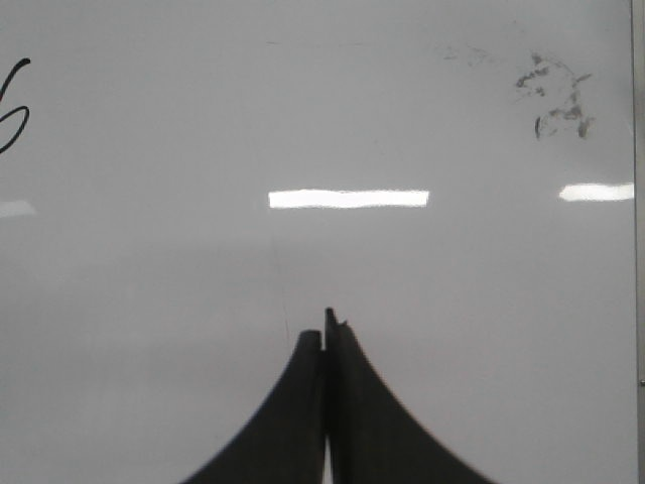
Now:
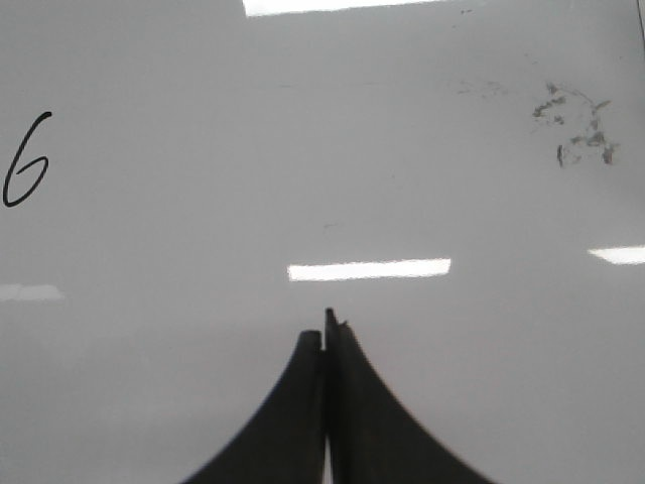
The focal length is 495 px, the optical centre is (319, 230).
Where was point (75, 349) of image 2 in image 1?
[64, 298]
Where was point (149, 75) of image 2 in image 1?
[131, 23]
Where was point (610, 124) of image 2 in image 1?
[588, 98]
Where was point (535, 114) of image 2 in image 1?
[518, 84]
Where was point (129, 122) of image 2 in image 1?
[111, 73]
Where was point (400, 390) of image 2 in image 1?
[371, 343]
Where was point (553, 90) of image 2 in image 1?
[538, 60]
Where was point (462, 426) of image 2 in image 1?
[424, 375]
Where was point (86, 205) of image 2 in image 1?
[69, 157]
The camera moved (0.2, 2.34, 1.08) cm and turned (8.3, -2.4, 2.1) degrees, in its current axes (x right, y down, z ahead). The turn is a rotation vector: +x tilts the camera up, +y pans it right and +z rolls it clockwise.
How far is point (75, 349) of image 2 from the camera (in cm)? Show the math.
In image 1: (64, 298)
Lens distortion: small
With the camera's turn undone = (64, 298) rotated by (-8.3, 2.4, -2.1) degrees = (86, 380)
Shift in y = 380 - 349 = 31 px
Pixels from centre = 380 - 230 = 150 px
Depth = (focal length * move down - pixels from centre * move ahead) / shift = (495 * 2.34 - 150 * 1.08) / 31 = (1158.3 - 162) / 31 = 996.3 / 31 = 32.1 cm
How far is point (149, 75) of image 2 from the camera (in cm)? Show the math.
In image 1: (131, 23)
Lens distortion: small
With the camera's turn undone = (131, 23) rotated by (-8.3, 2.4, -2.1) degrees = (157, 111)
Shift in y = 111 - 75 = 36 px
Pixels from centre = 111 - 230 = -119 px
Depth = (focal length * move down - pixels from centre * move ahead) / shift = (495 * 2.34 - (-119) * 1.08) / 36 = (1158.3 - (-128.52)) / 36 = 1286.82 / 36 = 35.7 cm
